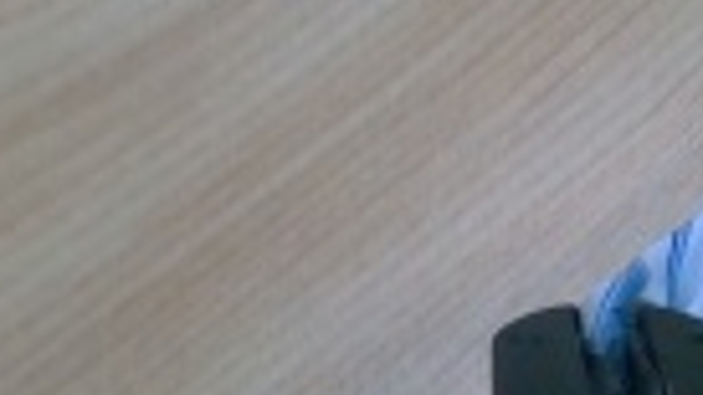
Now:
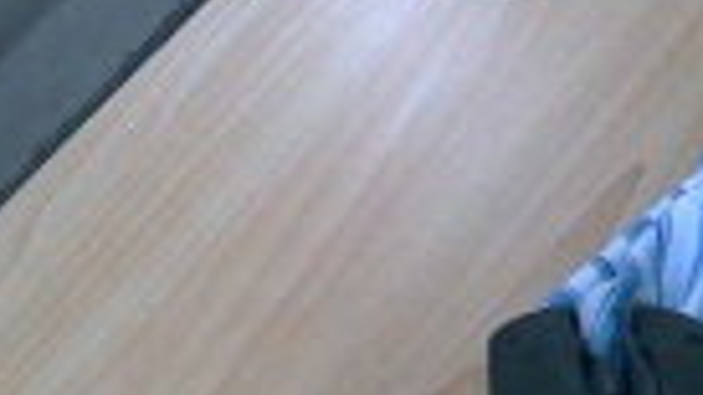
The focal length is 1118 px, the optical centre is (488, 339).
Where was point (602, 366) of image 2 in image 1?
on the gripper
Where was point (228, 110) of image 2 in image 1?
out of view
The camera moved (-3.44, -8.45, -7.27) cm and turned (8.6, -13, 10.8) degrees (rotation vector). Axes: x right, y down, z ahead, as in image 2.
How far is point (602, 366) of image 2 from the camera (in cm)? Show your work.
Same point in image 1: it moves with the camera, so can't triangulate
Estimated depth ≈ 9.9 cm
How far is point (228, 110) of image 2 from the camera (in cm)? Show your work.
Same point in image 1: out of view, so can't triangulate
Estimated depth ≈ 36.0 cm
